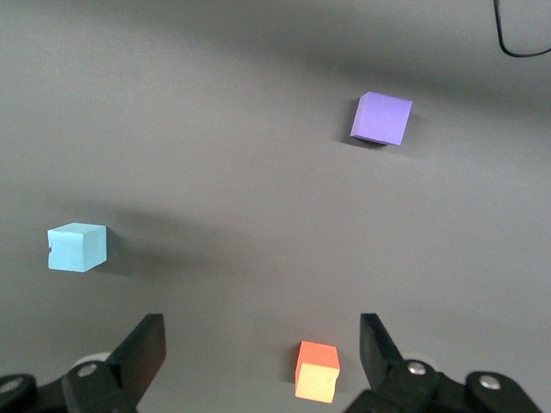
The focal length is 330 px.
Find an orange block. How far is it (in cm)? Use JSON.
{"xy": [316, 371], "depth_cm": 52.2}
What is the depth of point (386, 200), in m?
0.529
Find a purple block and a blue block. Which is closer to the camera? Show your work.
Purple block: pixel (380, 119), depth ≈ 45.2 cm
Blue block: pixel (77, 247), depth ≈ 50.7 cm
Depths: 45.2 < 50.7
Closer: purple block
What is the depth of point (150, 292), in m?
0.578
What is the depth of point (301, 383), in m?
0.526
